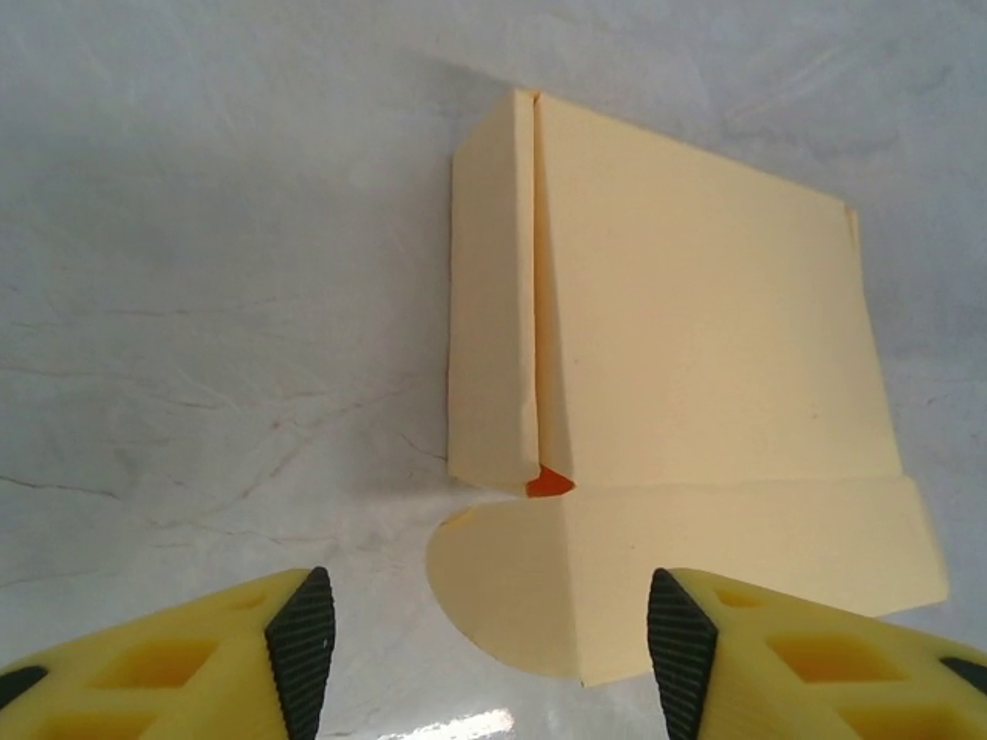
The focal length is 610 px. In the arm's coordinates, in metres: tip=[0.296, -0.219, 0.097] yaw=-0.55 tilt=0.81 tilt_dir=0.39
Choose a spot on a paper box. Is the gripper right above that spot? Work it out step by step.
Paper box: pixel (663, 350)
Going straight down, the gripper lands at: (331, 549)
Offset right in the image ≈ 0.072 m
Offset up in the image ≈ 0.051 m
Image right, in the arm's axes = (cos(yaw), sin(yaw)) = (cos(-0.55), sin(-0.55)) = (0.853, -0.523)
Image up, in the arm's axes = (-sin(yaw), cos(yaw)) = (0.523, 0.853)
Move = offset right · image right + offset up · image up = 0.072 · (0.853, -0.523) + 0.051 · (0.523, 0.853) = (0.088, 0.006) m
Goal = tip + move = (0.296, -0.219) + (0.088, 0.006) = (0.384, -0.213) m
Distance to move = √(0.088² + 0.006²) = 0.088 m
Lined up (within 0.02 m)? 0.088 ≥ 0.02, so no
